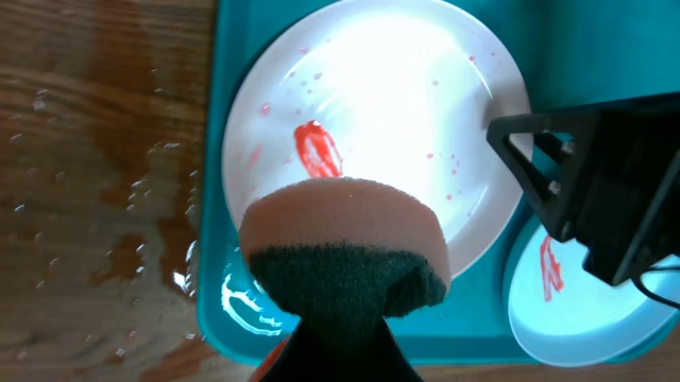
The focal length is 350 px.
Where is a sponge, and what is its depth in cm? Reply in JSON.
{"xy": [343, 244], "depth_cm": 7.1}
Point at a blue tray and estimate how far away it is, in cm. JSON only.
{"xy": [596, 54], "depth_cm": 22.5}
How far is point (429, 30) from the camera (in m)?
0.198
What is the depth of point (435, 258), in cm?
8.3
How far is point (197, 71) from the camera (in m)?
0.185
